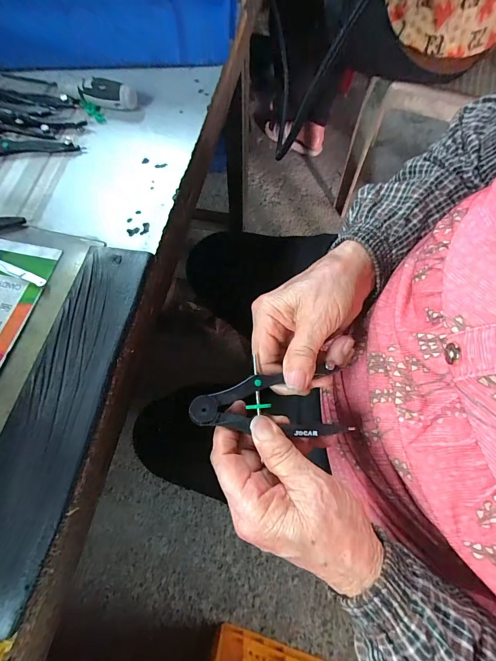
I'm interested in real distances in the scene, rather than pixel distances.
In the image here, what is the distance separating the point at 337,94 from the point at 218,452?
1445 mm

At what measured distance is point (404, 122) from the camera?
1258 millimetres

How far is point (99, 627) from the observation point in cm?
67.6

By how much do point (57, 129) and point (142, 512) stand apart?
0.768 m

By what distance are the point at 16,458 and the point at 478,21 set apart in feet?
3.340

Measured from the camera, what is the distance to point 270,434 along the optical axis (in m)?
0.211

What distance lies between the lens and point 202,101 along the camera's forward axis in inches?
13.42

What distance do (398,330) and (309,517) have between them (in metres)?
0.134

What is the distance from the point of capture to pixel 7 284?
24.1cm

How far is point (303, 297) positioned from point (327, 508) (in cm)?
13.5

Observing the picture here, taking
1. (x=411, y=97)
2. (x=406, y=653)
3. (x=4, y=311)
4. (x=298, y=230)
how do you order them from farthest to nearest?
(x=298, y=230) > (x=411, y=97) > (x=4, y=311) > (x=406, y=653)

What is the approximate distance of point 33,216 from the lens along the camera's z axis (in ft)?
0.895

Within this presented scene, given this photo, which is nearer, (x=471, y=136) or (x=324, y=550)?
(x=324, y=550)

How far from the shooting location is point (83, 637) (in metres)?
0.665

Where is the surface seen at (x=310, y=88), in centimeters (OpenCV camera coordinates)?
(23.1, -88.8, 117.5)

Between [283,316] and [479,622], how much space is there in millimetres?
218

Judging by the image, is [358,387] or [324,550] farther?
[358,387]

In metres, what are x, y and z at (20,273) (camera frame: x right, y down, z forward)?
(-0.171, -0.043, 0.240)

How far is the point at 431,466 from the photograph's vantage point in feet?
0.650

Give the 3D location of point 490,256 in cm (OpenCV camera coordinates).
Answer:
(13.4, -4.1, 17.8)

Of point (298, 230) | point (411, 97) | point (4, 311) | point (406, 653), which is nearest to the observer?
point (406, 653)

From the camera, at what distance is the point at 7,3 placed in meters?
0.311

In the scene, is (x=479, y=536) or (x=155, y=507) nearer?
(x=479, y=536)
